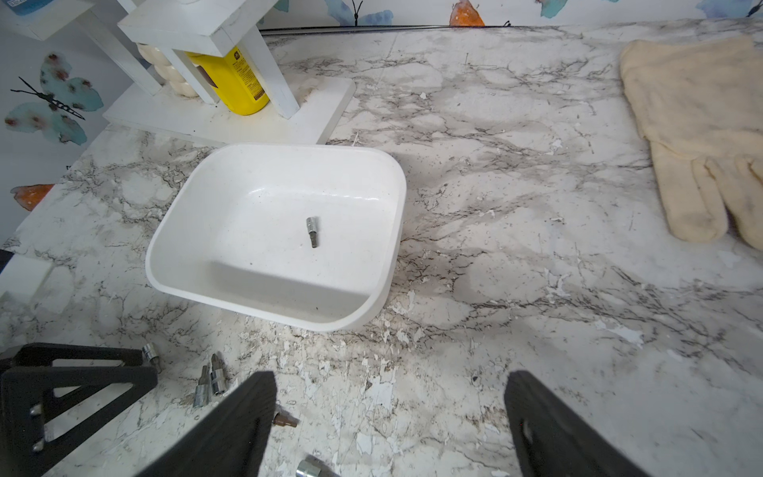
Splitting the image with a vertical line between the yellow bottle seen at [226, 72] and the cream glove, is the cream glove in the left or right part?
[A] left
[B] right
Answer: [B]
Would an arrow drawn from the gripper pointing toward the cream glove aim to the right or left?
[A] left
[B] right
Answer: [B]
